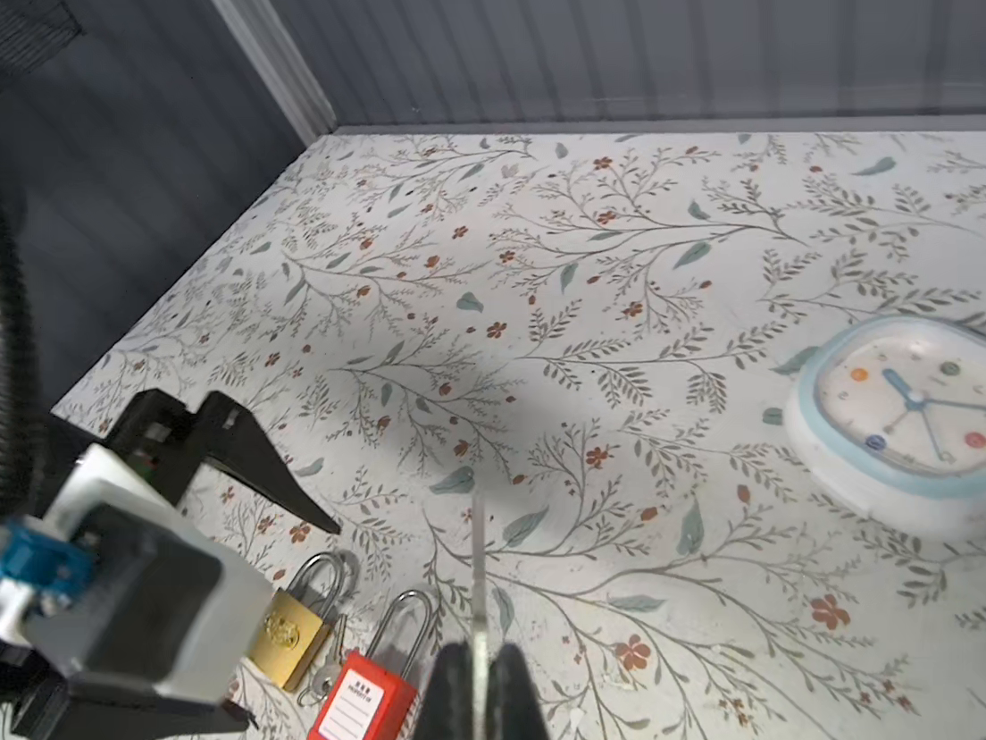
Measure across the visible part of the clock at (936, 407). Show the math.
Physical size ≈ 10.0 cm
Opposite edges: (892, 526), (966, 330)
Size in the image = √((966 − 892)² + (526 − 330)²) = 210 px
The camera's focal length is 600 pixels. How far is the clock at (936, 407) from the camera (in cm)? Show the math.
Depth = focal length × physical size ÷ size in the image = 600 × 10.0 ÷ 210 = 28.6 cm
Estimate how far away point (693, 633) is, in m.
0.289
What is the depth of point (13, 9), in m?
0.636
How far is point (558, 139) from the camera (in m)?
0.617
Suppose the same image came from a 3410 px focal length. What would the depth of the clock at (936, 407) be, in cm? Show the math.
Depth = focal length × physical size ÷ size in the image = 3410 × 10.0 ÷ 210 = 162.4 cm
